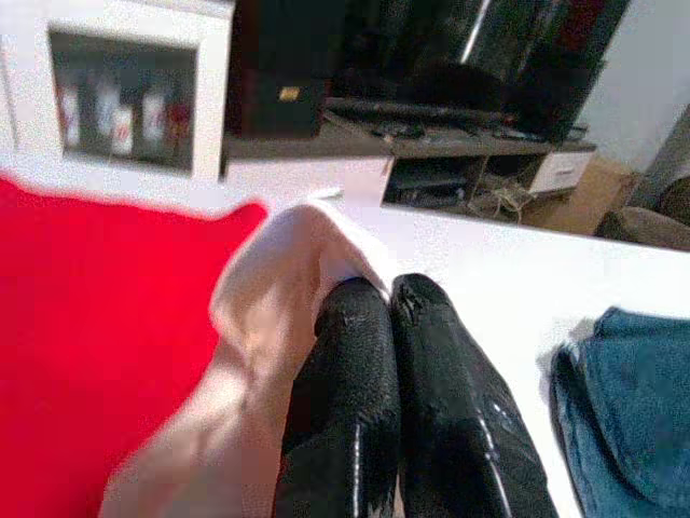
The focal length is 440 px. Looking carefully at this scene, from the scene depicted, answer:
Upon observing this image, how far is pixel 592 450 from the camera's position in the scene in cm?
30.0

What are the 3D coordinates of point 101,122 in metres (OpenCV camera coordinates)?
(-0.496, -0.274, 0.872)

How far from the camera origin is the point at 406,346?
7.0cm

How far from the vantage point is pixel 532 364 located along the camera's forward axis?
39.5cm

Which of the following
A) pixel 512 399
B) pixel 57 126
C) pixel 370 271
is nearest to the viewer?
pixel 512 399

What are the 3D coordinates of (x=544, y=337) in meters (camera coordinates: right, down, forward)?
(0.197, 0.079, 0.435)

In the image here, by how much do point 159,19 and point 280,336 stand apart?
0.875 metres

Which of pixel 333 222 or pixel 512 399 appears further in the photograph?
pixel 333 222

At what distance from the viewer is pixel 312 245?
10.0 centimetres

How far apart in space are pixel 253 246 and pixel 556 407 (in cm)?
33.1

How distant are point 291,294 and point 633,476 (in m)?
0.287

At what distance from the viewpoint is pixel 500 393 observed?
2.51 inches

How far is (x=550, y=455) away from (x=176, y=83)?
2.980 feet

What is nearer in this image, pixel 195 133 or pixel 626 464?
pixel 626 464

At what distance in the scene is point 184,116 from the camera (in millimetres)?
926

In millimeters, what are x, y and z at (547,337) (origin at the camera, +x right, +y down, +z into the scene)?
(199, 79, 436)

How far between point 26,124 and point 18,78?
0.075m

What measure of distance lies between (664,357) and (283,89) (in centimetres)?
95.8

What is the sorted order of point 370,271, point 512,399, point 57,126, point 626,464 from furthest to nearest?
point 57,126
point 626,464
point 370,271
point 512,399

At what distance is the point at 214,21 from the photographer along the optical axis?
840 millimetres

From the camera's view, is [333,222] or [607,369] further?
[607,369]

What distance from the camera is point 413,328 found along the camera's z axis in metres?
0.073

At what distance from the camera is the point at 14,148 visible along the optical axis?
2.431ft
